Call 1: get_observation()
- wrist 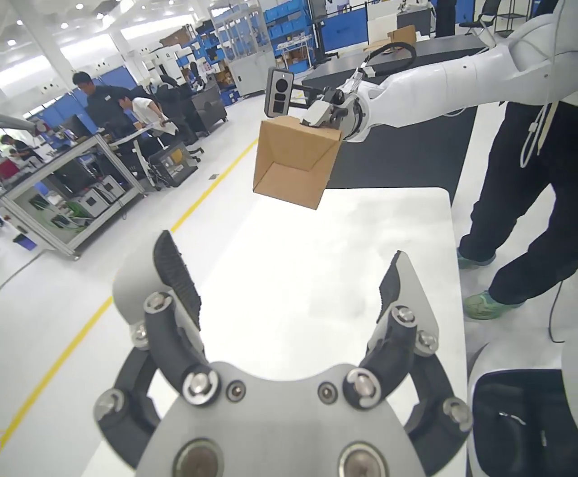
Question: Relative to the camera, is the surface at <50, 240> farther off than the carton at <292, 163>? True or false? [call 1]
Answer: True.

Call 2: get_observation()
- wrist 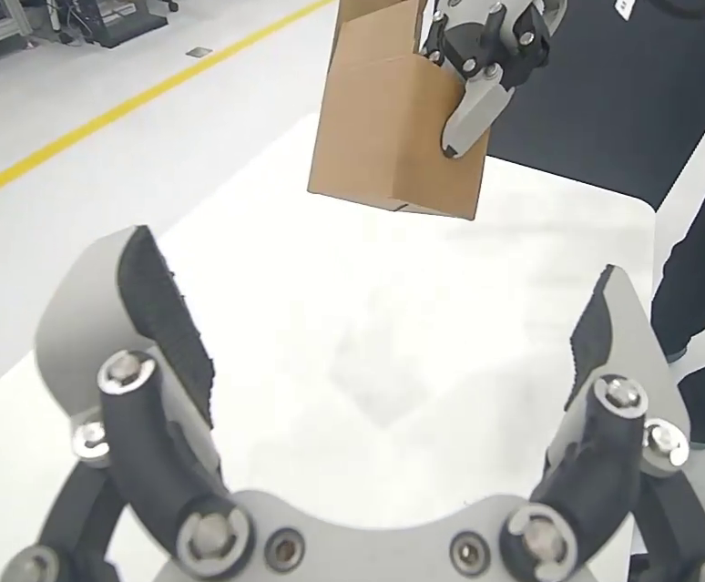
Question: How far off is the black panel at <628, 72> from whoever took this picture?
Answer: 0.93 m.

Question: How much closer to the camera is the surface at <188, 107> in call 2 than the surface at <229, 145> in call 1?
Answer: 1.35 m.

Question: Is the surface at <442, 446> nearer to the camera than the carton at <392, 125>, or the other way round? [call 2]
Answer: The carton at <392, 125>.

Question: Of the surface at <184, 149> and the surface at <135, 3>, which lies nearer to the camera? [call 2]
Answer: The surface at <184, 149>.

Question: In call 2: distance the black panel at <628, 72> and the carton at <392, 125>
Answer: 1.03 m.

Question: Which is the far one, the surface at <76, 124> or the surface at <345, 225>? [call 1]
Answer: The surface at <76, 124>.

